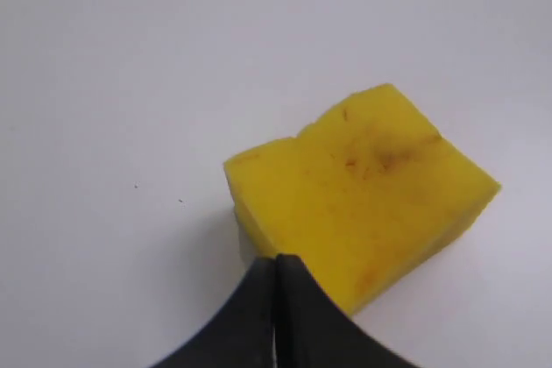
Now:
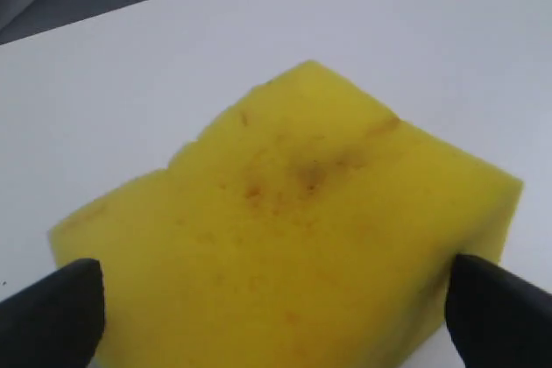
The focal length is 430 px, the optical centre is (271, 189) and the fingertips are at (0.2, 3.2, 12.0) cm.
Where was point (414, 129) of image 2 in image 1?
[449, 144]
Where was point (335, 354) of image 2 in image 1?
[395, 255]
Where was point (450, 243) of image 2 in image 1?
[459, 212]
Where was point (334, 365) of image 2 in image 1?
[395, 260]
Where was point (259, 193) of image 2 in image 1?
[354, 164]
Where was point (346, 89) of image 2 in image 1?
[411, 110]
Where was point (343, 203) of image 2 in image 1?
[404, 180]
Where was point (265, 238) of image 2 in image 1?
[358, 191]
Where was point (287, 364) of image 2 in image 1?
[371, 257]
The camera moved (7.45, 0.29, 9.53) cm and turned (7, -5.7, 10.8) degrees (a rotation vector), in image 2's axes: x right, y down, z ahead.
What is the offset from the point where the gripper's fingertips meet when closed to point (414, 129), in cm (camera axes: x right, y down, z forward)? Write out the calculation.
Match in image 1: (449, 144)
Lens distortion: small
With the camera's turn undone = (449, 144) rotated by (-7, 5.7, -10.8) degrees = (492, 158)
Shift in x = 492 - 414 = 78 px
Pixels from centre = 492 - 271 = 221 px
Depth = (focal length * move right - pixels from centre * move ahead) / shift = (430 * 7.45 - 221 * 9.53) / 78 = (3203.5 - 2106.13) / 78 = 1097.37 / 78 = 14.1 cm
Right of the camera = (x - centre x) * depth / focal length = (414 - 271) * 14.1 / 430 = 4.7 cm
Down from the camera = (y - centre y) * depth / focal length = (129 - 189) * 14.1 / 430 = -2.0 cm
From the fingertips = (right, down, depth) - fingertips = (4.7, -2.0, 14.1) - (0.2, 3.2, 12.0) = (4.5, -5.2, 2.1) cm
Between the fingers? no
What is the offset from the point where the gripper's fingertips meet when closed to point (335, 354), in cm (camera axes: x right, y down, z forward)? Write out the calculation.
Match in image 1: (395, 255)
Lens distortion: small
With the camera's turn undone = (395, 255) rotated by (-7, 5.7, -10.8) degrees = (462, 283)
Shift in x = 462 - 335 = 127 px
Pixels from centre = 462 - 271 = 191 px
Depth = (focal length * move right - pixels from centre * move ahead) / shift = (430 * 7.45 - 191 * 9.53) / 127 = (3203.5 - 1820.23) / 127 = 1383.27 / 127 = 10.9 cm
Right of the camera = (x - centre x) * depth / focal length = (335 - 271) * 10.9 / 430 = 1.6 cm
Down from the camera = (y - centre y) * depth / focal length = (354 - 189) * 10.9 / 430 = 4.2 cm
From the fingertips = (right, down, depth) - fingertips = (1.6, 4.2, 10.9) - (0.2, 3.2, 12.0) = (1.4, 1.0, -1.1) cm
Between the fingers? yes
